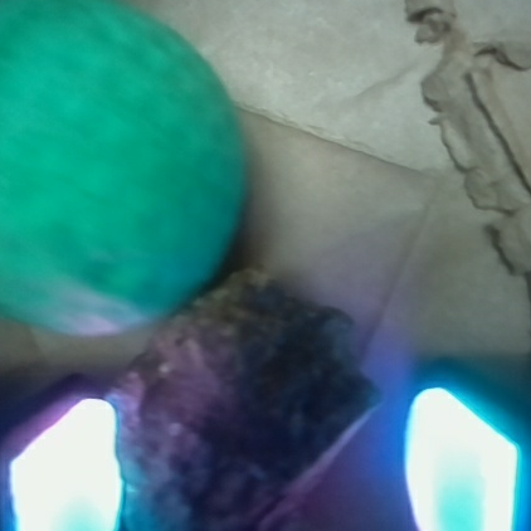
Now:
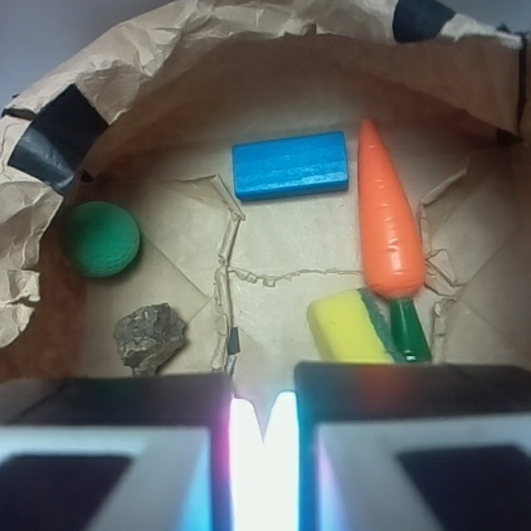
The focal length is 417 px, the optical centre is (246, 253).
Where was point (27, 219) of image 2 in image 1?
out of view
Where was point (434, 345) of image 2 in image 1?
out of view
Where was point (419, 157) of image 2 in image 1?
out of view
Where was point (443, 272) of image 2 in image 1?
out of view
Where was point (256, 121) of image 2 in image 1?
out of view
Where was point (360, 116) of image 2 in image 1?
out of view
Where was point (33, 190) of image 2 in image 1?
out of view
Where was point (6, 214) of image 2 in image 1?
out of view
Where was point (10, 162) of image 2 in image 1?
out of view
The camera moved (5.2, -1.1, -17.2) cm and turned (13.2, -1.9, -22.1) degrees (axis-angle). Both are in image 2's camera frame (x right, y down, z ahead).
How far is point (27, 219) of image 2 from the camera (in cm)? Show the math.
Match in image 1: out of view, so can't triangulate
Depth ≈ 15.9 cm
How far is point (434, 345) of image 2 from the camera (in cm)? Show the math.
Match in image 1: out of view, so can't triangulate
Depth ≈ 20.6 cm
